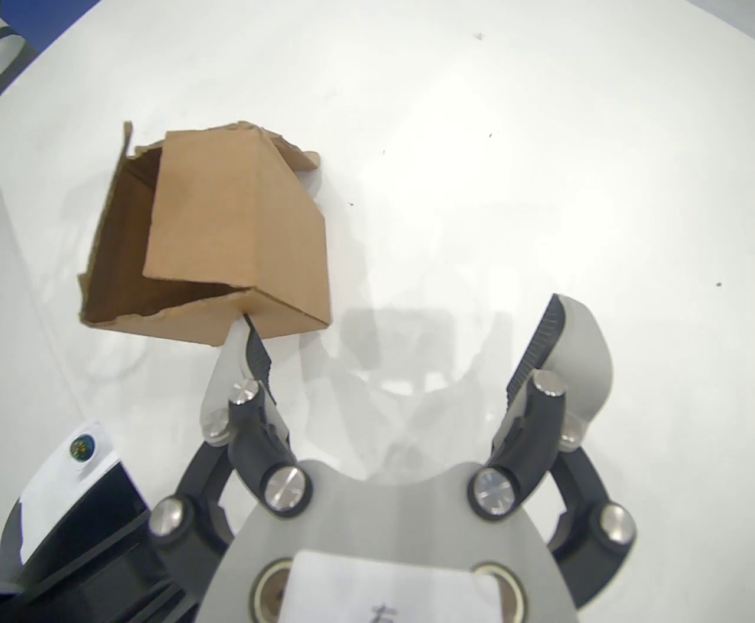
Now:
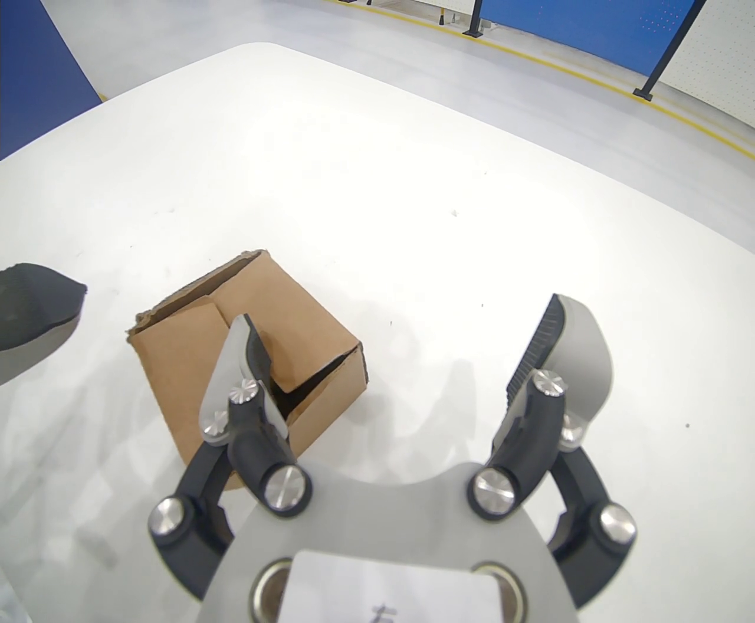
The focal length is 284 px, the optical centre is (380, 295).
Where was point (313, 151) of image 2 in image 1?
out of view
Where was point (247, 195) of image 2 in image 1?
[258, 36]
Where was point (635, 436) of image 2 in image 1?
[646, 284]
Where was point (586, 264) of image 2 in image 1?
[641, 97]
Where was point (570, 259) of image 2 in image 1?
[622, 90]
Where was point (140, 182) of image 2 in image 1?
[165, 39]
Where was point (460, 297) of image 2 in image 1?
[470, 128]
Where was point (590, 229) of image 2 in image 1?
[658, 59]
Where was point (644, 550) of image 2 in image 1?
[622, 397]
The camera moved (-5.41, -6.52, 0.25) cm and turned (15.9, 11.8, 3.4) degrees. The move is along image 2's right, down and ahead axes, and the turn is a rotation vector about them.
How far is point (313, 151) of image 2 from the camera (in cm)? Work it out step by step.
Match in image 1: out of view, so can't triangulate
Depth ≈ 33.0 cm
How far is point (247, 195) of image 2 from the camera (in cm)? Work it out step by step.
Match in image 1: (258, 36)
Lens distortion: too large to triangulate
Depth ≈ 28.7 cm
